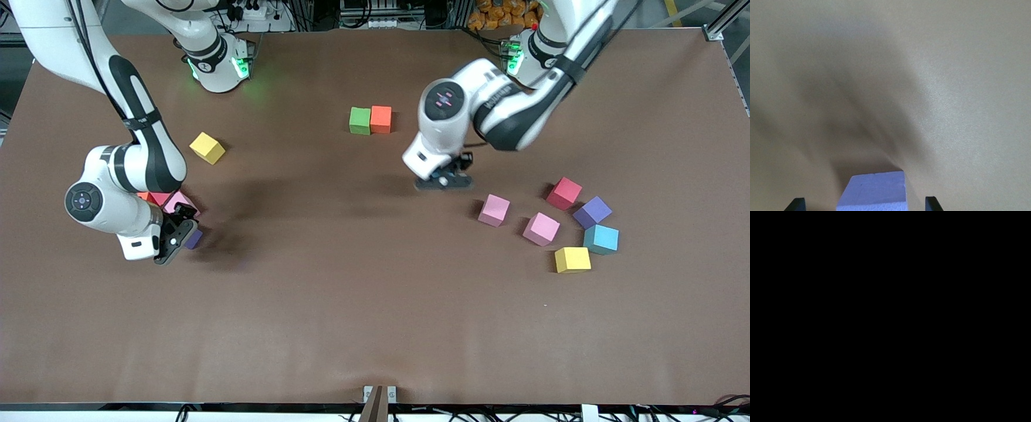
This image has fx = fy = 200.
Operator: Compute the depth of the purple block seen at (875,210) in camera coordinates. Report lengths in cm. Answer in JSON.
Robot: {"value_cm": 16}
